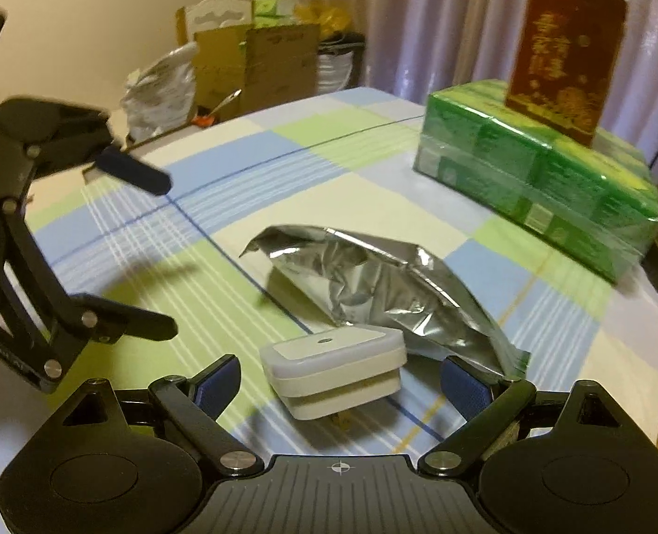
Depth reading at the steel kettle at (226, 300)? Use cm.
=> This image doesn't seem to have a steel kettle in it.
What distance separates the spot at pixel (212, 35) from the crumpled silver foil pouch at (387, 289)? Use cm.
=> Roughly 114.8 cm.
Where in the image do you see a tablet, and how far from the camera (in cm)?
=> This photo doesn't show any tablet.
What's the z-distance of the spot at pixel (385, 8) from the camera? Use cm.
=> Roughly 117.9 cm.
